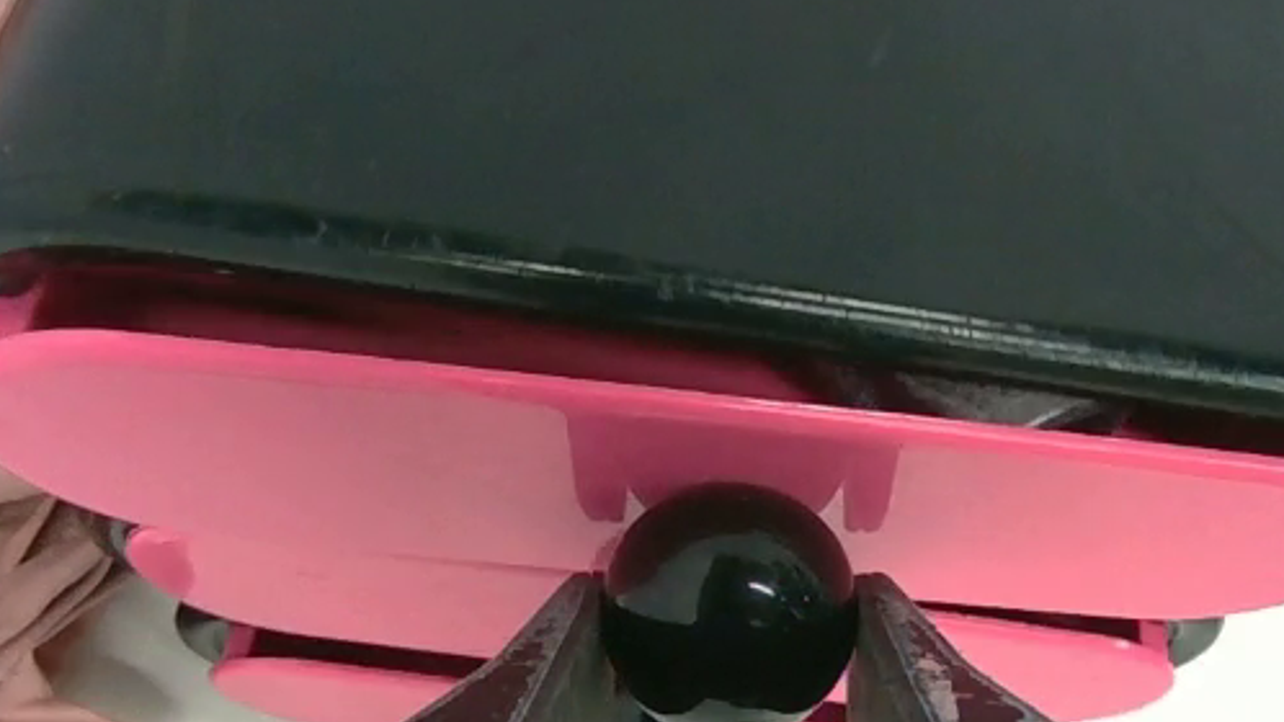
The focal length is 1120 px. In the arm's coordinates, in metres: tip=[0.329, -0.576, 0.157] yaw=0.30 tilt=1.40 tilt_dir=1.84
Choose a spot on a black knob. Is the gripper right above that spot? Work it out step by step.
Black knob: pixel (730, 584)
Spot straight below the gripper: (732, 596)
Offset right in the image ≈ -0.004 m
Offset up in the image ≈ -0.008 m
Image right, in the arm's axes = (cos(yaw), sin(yaw)) = (cos(0.30), sin(0.30)) = (0.955, 0.296)
Image up, in the arm's axes = (-sin(yaw), cos(yaw)) = (-0.296, 0.955)
Move = offset right * image right + offset up * image up = -0.004 * (0.955, 0.296) + (-0.008) * (-0.296, 0.955) = (-0.001, -0.009) m
Goal = tip + move = (0.329, -0.576) + (-0.001, -0.009) = (0.328, -0.585) m
Distance to move = sqrt((-0.001)^2 + (-0.009)^2) = 0.009 m
Lined up (within 0.02 m)? 0.009 < 0.02, so yes
